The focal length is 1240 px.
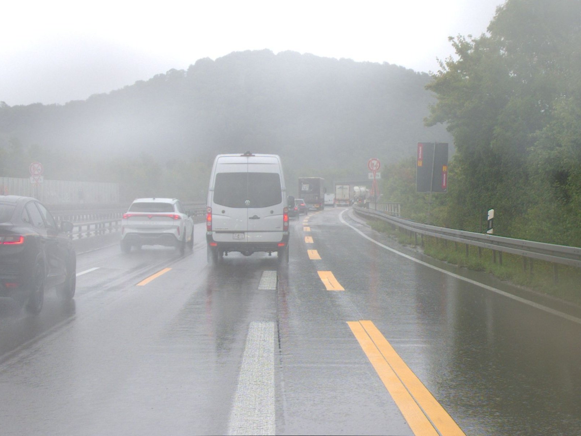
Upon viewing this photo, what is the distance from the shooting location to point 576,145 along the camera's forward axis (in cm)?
3812

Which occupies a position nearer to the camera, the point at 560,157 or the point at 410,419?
the point at 410,419

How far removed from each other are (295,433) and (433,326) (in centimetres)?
6088

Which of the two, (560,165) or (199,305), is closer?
(199,305)

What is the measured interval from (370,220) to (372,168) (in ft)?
9.45

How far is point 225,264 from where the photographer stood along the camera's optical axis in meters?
28.7

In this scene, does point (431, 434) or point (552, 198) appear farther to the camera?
point (552, 198)

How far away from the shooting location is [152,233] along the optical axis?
113 ft

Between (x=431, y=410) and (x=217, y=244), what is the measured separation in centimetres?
1976

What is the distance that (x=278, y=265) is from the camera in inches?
1118

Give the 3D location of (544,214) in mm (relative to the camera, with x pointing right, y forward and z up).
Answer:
(7572, 37138, 99)

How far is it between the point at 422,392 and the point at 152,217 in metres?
25.2

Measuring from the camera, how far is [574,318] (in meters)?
16.1

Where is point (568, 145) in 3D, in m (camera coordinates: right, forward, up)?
(9.02, 40.31, 2.32)

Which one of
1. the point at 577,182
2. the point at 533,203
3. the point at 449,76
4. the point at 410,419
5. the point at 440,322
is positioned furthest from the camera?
the point at 440,322

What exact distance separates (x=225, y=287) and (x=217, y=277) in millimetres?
308

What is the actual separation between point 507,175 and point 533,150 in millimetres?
5589

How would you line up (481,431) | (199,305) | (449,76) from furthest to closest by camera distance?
1. (449,76)
2. (199,305)
3. (481,431)

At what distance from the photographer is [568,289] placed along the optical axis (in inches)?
801

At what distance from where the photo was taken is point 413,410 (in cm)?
893

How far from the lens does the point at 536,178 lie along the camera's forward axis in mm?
44412

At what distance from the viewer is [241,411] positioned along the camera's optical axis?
8850mm

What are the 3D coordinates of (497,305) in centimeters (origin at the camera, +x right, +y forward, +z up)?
(467, 2809, -196)
